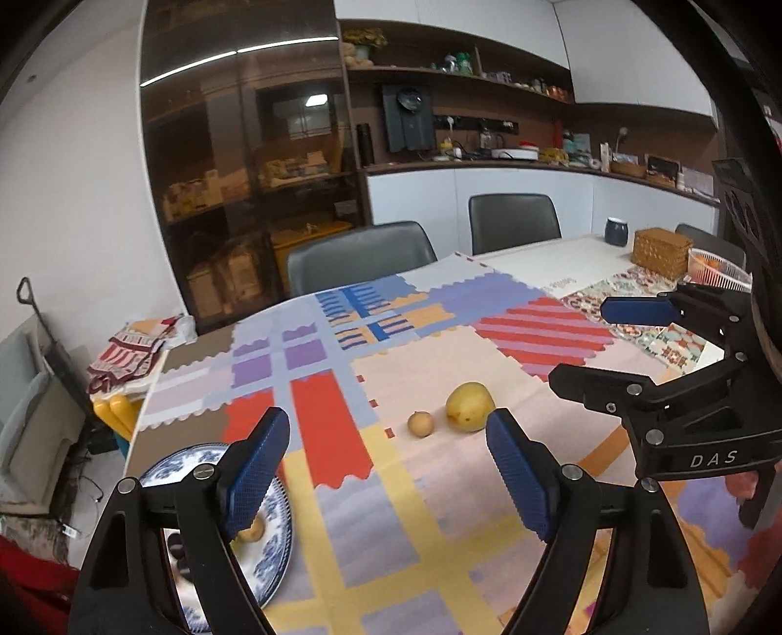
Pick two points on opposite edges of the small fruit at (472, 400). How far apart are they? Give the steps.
Real size ≈ 4.9 cm
Edge pixels: (456, 428), (482, 384)
Size in pixels = √((482 - 456)² + (428 - 384)²) = 51 px
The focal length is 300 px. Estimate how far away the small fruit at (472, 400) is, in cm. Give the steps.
Distance = focal length · real size / size in pixels = 300 · 4.9 / 51 = 28.8 cm
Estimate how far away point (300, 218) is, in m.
1.16
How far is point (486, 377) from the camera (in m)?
0.35
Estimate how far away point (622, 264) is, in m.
0.63
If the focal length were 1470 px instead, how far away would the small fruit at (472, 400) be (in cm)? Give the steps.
Distance = focal length · real size / size in pixels = 1470 · 4.9 / 51 = 141.2 cm
